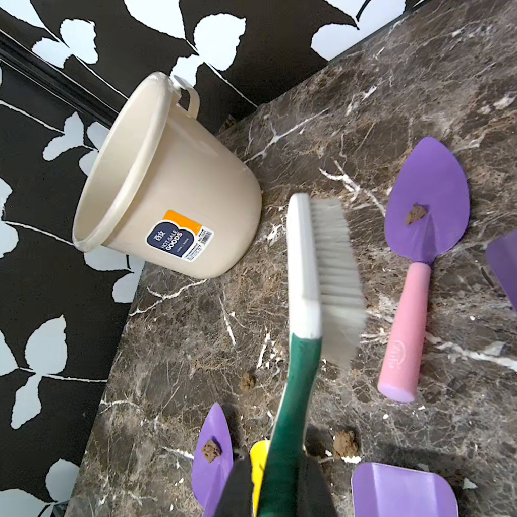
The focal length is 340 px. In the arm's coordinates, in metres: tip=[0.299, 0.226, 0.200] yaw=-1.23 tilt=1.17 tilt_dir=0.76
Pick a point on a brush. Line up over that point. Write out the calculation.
Brush: at (322, 281)
Where the gripper would land: (484, 485)
Error right in the image: about 0.009 m (as if seen from straight overhead; perspective puts the point's pixel left of the landing spot)
Error up in the image: about 0.062 m
Image right, in the arm's axes = (cos(yaw), sin(yaw)) = (cos(-1.23), sin(-1.23)) = (0.334, -0.942)
Image up, in the arm's axes = (-sin(yaw), cos(yaw)) = (0.942, 0.334)
Move = error right * image right + error up * image up = 0.009 * (0.334, -0.942) + 0.062 * (0.942, 0.334) = (0.061, 0.012) m
Goal = tip + move = (0.299, 0.226) + (0.061, 0.012) = (0.360, 0.238) m
Distance to move = sqrt(0.061^2 + 0.012^2) = 0.062 m
Lined up before the move (within 0.02 m)? 0.062 >= 0.02, so no
